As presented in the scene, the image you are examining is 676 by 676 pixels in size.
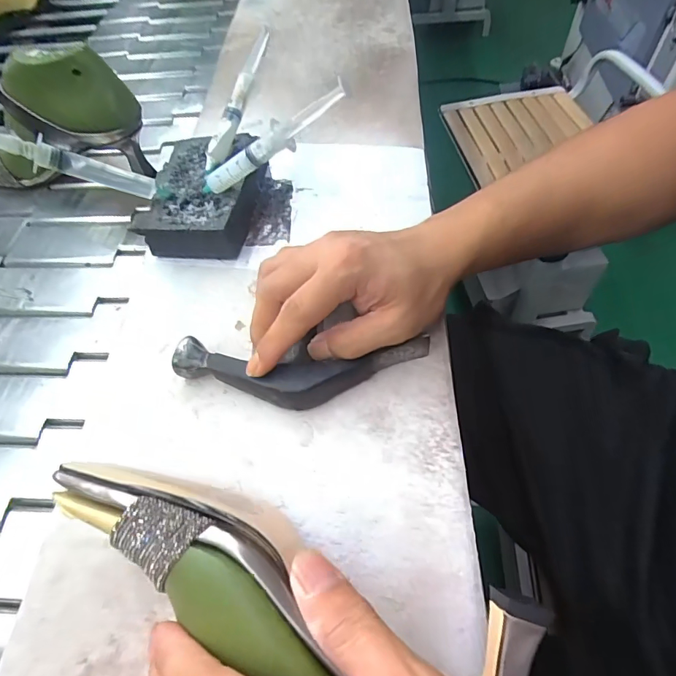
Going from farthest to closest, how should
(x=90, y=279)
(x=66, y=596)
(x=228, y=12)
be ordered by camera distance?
(x=228, y=12)
(x=90, y=279)
(x=66, y=596)

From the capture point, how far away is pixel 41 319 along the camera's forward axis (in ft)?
1.397

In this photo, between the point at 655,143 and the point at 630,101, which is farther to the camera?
the point at 630,101

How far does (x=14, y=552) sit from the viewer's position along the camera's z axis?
312 millimetres

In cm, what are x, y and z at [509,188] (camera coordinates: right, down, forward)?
(12.4, -10.8, 32.1)

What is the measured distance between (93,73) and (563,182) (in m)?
0.441

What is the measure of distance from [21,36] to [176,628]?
1104 millimetres

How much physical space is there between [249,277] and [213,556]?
23.6 centimetres

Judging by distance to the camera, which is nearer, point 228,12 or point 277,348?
point 277,348

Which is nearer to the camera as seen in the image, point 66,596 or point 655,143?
point 66,596

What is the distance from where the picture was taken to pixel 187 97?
64.2 cm

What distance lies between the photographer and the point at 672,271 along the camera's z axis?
100.0 cm

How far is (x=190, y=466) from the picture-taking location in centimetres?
28.2

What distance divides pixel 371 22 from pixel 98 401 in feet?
1.898

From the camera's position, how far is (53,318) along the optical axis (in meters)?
0.426

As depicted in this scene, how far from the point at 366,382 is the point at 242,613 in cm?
16.2

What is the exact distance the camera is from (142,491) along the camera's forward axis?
188mm

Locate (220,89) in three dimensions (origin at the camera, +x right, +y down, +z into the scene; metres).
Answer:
(-0.144, -0.303, 0.540)

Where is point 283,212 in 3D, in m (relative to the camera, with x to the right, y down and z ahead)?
(-0.050, -0.115, 0.404)

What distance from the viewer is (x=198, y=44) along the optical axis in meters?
0.752

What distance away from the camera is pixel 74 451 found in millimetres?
346

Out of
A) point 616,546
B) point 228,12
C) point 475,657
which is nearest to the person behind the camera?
point 475,657

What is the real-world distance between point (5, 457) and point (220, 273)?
8.80 inches
